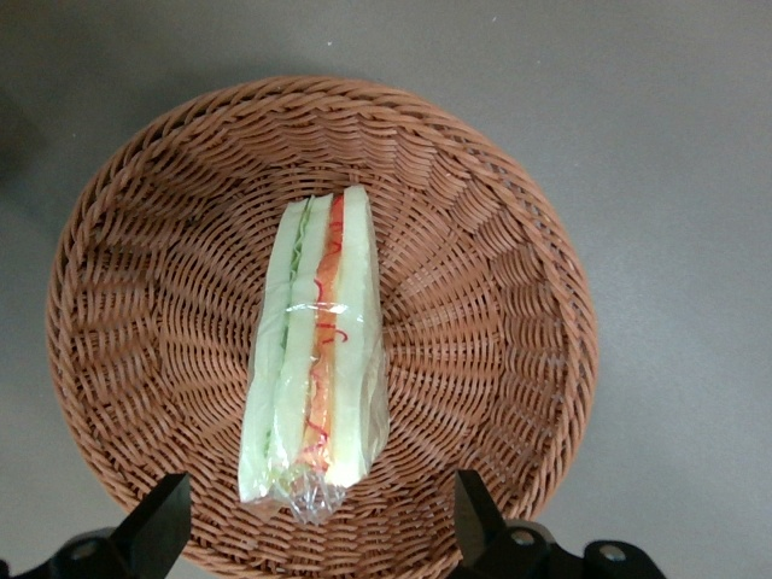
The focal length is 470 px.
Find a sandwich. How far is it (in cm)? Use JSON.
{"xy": [316, 362], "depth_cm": 19.2}
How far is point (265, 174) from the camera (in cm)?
26.5
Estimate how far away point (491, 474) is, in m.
0.276
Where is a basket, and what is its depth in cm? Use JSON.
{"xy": [507, 302], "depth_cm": 27.1}
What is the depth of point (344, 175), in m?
0.264
